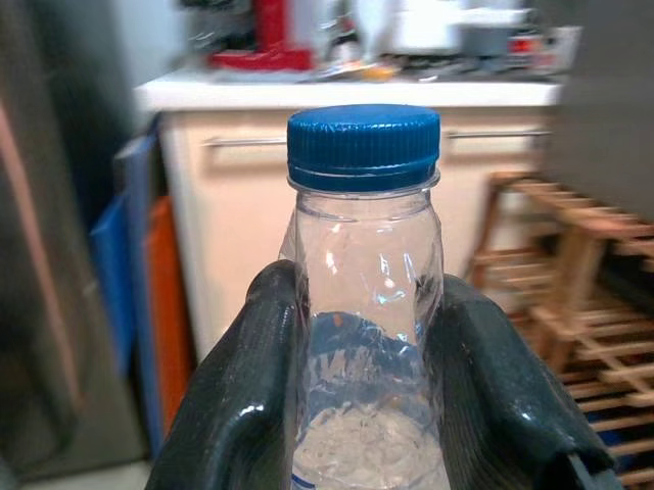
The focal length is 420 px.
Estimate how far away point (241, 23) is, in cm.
101.3
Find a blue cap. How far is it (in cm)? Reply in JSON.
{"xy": [363, 145], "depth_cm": 6.7}
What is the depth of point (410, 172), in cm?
7.1
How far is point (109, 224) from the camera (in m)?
0.551
